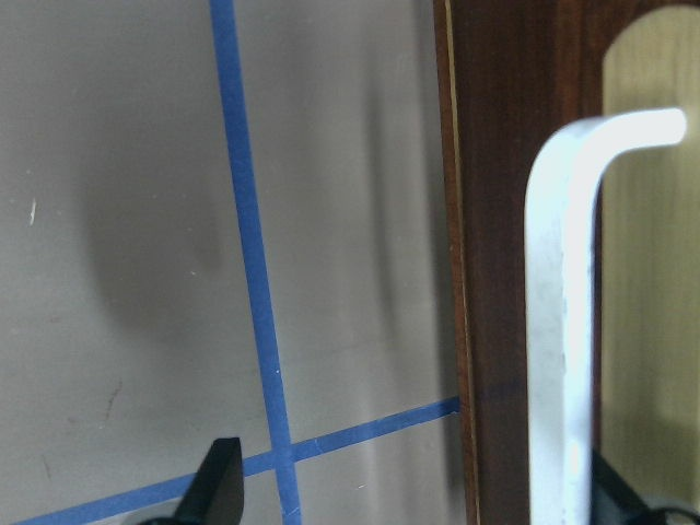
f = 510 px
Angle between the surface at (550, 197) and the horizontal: 88°
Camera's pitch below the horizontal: 66°
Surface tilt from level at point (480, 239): 89°
